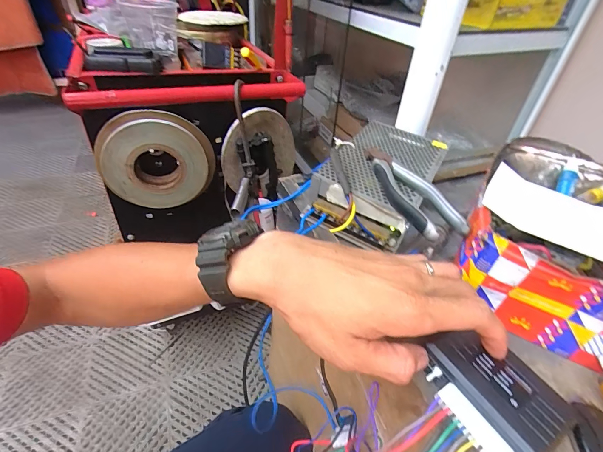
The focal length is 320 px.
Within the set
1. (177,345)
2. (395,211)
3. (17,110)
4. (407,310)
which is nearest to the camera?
(407,310)

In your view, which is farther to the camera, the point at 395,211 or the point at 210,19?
the point at 210,19

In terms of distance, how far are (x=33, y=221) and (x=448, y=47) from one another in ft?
5.301

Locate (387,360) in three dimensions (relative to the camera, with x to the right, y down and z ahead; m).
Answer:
(0.055, 0.086, 0.205)

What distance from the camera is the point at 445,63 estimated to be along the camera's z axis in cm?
46.3

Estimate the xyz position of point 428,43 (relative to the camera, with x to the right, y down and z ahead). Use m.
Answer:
(0.181, -0.259, 0.457)

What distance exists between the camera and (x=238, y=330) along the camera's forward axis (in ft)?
3.271

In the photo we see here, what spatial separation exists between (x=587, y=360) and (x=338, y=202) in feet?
0.804

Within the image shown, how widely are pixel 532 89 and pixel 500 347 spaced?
0.598 m

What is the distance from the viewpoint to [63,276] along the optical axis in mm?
293

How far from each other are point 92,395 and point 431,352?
0.933 meters

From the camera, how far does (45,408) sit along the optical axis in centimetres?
79.9

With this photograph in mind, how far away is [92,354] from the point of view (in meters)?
0.908

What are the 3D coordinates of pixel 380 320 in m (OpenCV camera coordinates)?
(0.050, 0.060, 0.203)

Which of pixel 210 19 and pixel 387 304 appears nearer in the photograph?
pixel 387 304

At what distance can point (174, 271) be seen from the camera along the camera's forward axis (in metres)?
0.264

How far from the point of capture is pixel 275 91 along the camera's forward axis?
1.714 ft

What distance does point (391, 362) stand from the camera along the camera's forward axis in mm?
205

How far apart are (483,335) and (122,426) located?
0.894 meters

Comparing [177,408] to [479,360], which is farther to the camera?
[177,408]

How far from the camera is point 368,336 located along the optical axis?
0.206 metres

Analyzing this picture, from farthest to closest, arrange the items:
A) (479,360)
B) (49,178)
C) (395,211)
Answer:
(49,178)
(395,211)
(479,360)

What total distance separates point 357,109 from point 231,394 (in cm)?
88.4
